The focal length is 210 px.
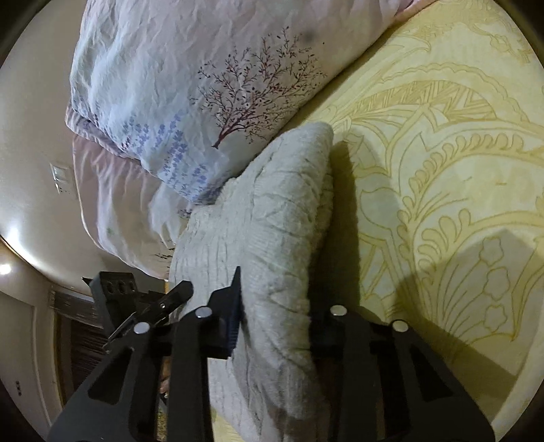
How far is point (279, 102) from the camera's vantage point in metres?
0.165

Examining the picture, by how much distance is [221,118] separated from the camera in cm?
17.8

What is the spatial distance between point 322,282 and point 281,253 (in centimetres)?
5.2

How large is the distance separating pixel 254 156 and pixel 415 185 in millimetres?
180

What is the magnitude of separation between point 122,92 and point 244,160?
6.92 inches

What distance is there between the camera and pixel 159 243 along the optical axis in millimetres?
446

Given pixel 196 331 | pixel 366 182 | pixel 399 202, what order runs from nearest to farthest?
pixel 196 331, pixel 399 202, pixel 366 182

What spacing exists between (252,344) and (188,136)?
0.202m

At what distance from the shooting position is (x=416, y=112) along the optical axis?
0.284 feet

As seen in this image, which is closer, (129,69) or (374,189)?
(374,189)

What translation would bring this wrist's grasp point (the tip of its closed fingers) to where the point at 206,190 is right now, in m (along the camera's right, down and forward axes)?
(-0.089, -0.079, 0.141)

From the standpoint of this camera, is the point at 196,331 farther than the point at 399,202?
No

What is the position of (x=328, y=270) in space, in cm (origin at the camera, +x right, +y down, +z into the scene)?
(3.5, 3.0, 12.4)

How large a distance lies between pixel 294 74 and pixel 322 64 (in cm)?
2.5

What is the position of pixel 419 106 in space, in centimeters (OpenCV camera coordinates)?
(8.6, -6.7, 8.4)

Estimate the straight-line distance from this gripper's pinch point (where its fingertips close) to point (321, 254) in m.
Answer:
0.035

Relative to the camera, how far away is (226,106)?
167mm

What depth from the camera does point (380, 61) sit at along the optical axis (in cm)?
10.9

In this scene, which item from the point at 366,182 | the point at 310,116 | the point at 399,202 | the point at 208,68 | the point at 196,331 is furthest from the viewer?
the point at 310,116

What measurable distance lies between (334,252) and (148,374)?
0.115m

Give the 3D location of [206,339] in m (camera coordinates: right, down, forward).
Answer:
(-0.025, 0.046, 0.070)

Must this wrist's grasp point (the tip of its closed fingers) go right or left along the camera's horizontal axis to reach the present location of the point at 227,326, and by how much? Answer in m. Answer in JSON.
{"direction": "left", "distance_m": 0.019}

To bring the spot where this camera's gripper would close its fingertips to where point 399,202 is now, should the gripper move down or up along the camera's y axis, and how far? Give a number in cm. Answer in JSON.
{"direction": "up", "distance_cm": 4.6}

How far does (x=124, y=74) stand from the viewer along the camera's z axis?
13.9cm

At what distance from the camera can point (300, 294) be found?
0.083m

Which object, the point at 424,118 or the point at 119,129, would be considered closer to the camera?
the point at 424,118

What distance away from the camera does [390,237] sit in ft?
0.305
